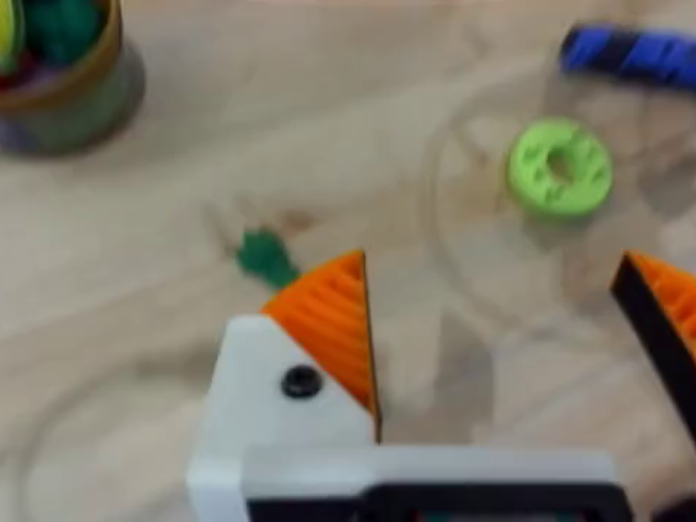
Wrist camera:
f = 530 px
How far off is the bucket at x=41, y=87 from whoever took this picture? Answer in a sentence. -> Measured from the camera, the bucket at x=41, y=87 is 12.4 in away.
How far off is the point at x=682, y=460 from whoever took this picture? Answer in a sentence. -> Measured from the camera, the point at x=682, y=460 is 16.5 in away.
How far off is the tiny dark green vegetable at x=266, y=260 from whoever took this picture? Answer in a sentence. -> Measured from the camera, the tiny dark green vegetable at x=266, y=260 is 15.3 in away.
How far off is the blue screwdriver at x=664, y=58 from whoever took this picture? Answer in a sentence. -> Measured from the camera, the blue screwdriver at x=664, y=58 is 18.6 in away.
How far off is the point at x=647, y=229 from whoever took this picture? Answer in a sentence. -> Measured from the camera, the point at x=647, y=229 is 18.7 in away.
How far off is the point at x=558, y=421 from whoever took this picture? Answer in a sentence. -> Measured from the camera, the point at x=558, y=421 is 16.2 in away.
